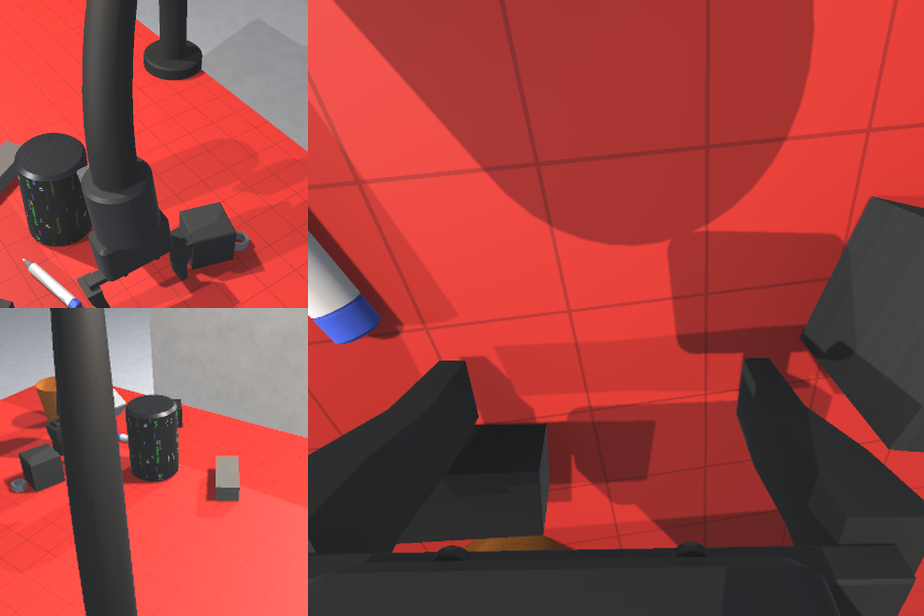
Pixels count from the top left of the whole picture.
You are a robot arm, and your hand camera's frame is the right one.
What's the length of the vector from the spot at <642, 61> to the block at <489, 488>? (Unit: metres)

Just about 0.123 m.

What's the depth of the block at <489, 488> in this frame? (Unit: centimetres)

11.8 cm.

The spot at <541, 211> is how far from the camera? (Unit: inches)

The depth is 3.8 in.

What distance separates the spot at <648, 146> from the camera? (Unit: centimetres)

I'd estimate 8.8 cm.

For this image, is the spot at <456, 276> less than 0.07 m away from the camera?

no

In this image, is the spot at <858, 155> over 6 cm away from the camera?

yes

